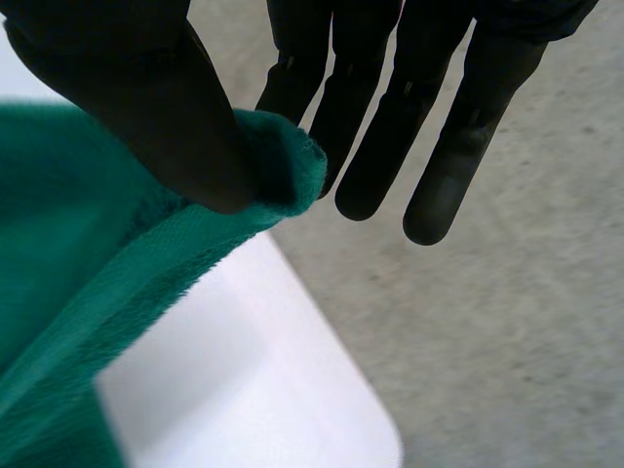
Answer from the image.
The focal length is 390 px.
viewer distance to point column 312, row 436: 0.43 meters
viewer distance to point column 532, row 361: 0.53 meters
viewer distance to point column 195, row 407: 0.33 meters
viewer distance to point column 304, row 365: 0.49 meters
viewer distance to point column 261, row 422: 0.38 meters
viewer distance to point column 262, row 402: 0.40 meters
